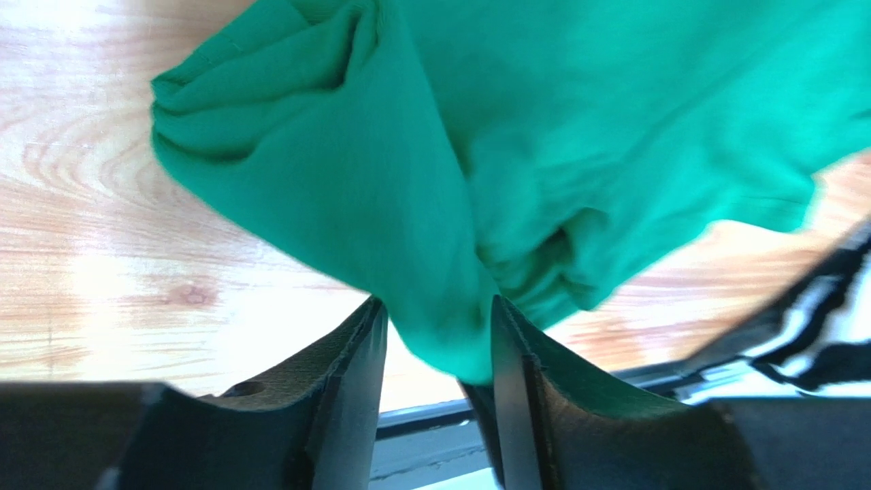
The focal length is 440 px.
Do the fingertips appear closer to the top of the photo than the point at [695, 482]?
yes
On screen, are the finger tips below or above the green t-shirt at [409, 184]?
below
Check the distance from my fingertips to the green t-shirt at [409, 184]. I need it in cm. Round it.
4
